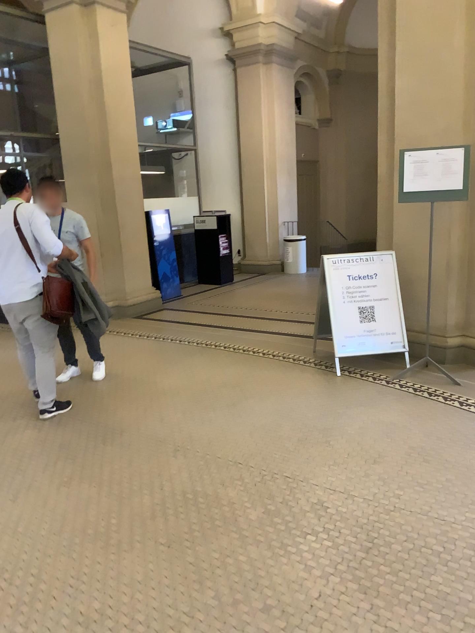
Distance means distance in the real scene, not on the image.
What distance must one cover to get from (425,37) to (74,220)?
3136mm

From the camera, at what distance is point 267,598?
6.74ft

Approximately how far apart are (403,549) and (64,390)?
10.0 ft

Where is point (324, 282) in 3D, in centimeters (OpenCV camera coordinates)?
(78, -30, 482)

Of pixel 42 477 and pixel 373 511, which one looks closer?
pixel 373 511

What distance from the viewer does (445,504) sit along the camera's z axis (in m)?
2.58

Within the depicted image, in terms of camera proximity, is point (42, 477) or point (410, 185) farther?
point (410, 185)

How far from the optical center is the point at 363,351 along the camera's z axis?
451 cm

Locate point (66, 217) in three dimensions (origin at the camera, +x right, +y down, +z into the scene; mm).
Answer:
(-1285, -727, 3945)

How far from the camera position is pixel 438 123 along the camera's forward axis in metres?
4.32

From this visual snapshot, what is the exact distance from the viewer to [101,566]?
7.50 ft

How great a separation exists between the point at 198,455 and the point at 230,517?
687mm

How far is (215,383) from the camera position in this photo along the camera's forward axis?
14.6 feet

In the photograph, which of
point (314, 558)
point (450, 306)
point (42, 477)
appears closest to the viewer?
point (314, 558)

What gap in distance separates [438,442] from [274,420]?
1.07 m

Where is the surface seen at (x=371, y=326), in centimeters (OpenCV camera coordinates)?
(116, 10, 461)

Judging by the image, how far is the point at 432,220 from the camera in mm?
4547

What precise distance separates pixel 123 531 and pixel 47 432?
55.3 inches

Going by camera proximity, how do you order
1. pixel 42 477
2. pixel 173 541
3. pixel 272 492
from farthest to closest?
pixel 42 477
pixel 272 492
pixel 173 541

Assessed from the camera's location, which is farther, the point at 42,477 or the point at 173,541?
the point at 42,477

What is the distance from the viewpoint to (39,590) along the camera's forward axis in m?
2.16

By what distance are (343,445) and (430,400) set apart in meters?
0.99

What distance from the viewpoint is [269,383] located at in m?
4.39
